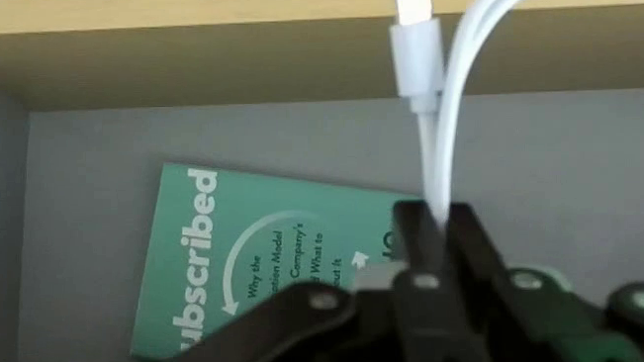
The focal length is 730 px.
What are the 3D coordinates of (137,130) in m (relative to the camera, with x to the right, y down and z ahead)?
(-0.157, -0.043, 0.611)

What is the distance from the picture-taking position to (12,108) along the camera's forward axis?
59.3cm

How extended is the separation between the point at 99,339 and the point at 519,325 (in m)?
0.517

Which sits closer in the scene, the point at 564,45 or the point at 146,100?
the point at 564,45

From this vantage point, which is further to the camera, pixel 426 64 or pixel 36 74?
pixel 36 74

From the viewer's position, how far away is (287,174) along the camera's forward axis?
1.960 ft

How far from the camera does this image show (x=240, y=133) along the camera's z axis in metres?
0.607

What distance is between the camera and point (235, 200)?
57.6 cm

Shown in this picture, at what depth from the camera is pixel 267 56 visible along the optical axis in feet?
1.689

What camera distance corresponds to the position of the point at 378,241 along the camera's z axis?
56.7 centimetres

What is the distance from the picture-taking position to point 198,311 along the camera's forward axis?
1.843 feet

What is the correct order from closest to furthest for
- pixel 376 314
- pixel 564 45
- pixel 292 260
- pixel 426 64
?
pixel 376 314, pixel 426 64, pixel 564 45, pixel 292 260

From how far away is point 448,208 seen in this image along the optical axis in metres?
0.165

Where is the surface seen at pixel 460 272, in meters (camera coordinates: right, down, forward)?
(0.027, 0.018, 0.145)

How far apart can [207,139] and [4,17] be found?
0.627 ft

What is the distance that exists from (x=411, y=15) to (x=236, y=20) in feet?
1.022

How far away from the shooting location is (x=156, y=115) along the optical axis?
614mm

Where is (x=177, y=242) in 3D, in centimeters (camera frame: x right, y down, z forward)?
(-11.5, 4.9, 57.1)

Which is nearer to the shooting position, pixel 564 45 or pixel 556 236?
pixel 564 45

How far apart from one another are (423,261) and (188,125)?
19.43 inches

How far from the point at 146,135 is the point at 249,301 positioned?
0.168m

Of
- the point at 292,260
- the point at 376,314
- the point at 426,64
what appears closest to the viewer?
the point at 376,314

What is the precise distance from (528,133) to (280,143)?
0.204m
